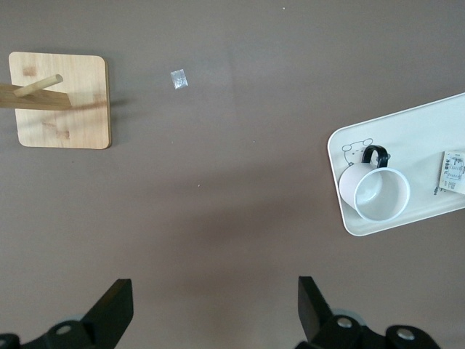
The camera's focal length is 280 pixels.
remaining end effector advance to the small tape scrap seen at x=178, y=78 (centimetres):
35
the small tape scrap seen at x=178, y=78 lateral side vs the fingertips:
left
the small tape scrap seen at x=178, y=78 vertical offset from gripper line, end-effector frame (centimetres):
21 up
